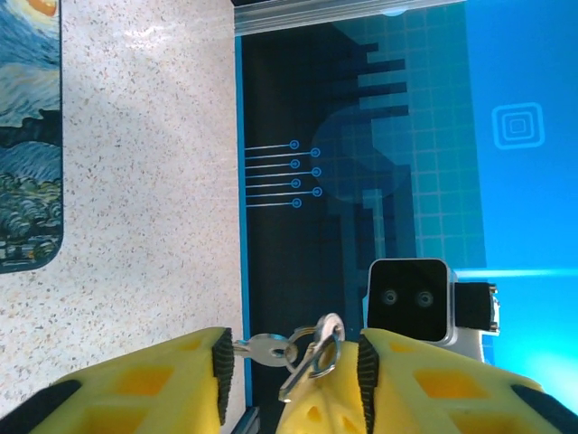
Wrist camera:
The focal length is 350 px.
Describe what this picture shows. A yellow and black gripper holds a small shiny metal object above a speckled pale surface and a blue and black patterned mat, with a small black and silver device nearby.
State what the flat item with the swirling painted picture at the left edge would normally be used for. Resting a computer mouse on
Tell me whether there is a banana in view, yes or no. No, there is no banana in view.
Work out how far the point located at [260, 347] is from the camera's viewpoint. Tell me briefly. It's roughly 10.2 cm from the lens.
